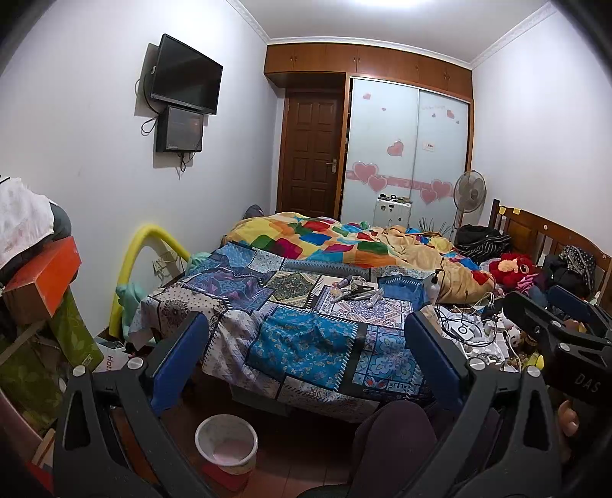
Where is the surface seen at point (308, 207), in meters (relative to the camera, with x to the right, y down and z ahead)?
(0.032, -0.558, 3.312)

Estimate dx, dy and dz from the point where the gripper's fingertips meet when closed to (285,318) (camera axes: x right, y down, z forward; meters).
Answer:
(-0.060, 0.165, 0.509)

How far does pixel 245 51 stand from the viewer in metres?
1.69

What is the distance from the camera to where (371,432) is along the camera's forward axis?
314mm

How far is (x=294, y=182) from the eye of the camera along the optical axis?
10.656 ft

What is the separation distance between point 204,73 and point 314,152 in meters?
2.04

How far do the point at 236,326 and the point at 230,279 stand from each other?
0.22 m

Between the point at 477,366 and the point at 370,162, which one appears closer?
the point at 477,366

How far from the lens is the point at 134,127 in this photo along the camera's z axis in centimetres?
88.5

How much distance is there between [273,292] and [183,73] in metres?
1.40

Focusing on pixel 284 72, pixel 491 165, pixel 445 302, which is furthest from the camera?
pixel 284 72

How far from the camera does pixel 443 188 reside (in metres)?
2.31

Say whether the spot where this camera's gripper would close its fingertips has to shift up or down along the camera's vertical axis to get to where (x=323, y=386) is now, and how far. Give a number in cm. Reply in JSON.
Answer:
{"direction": "down", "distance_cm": 31.7}

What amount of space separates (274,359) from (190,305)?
27.1 centimetres

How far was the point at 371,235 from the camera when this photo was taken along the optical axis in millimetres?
1503

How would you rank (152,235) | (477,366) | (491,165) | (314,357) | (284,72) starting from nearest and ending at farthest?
(477,366) < (314,357) < (152,235) < (491,165) < (284,72)

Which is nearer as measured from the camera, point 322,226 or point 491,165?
point 322,226

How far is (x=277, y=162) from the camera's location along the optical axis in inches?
125.64

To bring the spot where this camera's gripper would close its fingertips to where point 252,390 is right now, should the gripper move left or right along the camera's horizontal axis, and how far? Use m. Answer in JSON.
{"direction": "left", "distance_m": 0.148}

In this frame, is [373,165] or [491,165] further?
[373,165]

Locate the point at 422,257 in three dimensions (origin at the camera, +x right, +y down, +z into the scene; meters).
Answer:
(0.579, 0.050, 1.078)

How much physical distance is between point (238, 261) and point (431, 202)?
2.27 metres

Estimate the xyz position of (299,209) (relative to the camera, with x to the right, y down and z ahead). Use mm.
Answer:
(-100, -542, 3346)

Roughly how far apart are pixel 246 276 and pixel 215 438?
60.3 centimetres

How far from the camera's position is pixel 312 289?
79.2cm

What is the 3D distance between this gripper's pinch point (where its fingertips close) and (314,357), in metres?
0.50

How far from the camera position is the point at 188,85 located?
43.00 inches
